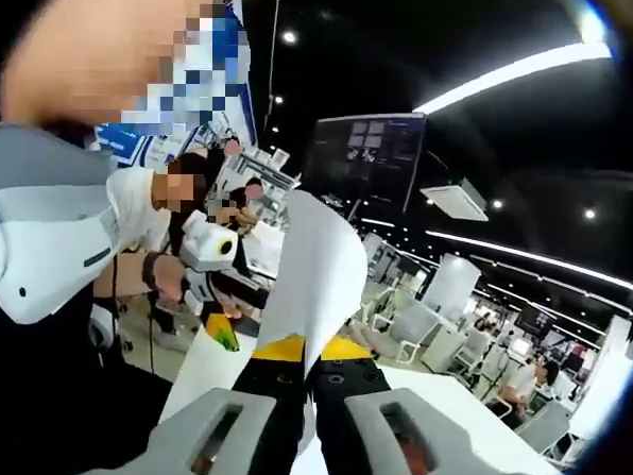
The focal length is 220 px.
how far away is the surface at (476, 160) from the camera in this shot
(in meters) It's 2.27 meters away.
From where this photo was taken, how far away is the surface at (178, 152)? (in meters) Maybe 1.99 meters.
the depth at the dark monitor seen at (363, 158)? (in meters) That's 0.81 meters.
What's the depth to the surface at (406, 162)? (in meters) Estimated at 0.67 meters.
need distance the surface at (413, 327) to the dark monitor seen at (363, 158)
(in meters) Roughly 2.18 meters in a straight line.
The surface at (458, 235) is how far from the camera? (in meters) I'd say 4.65 meters.
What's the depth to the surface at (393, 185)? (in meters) Its depth is about 0.70 meters.
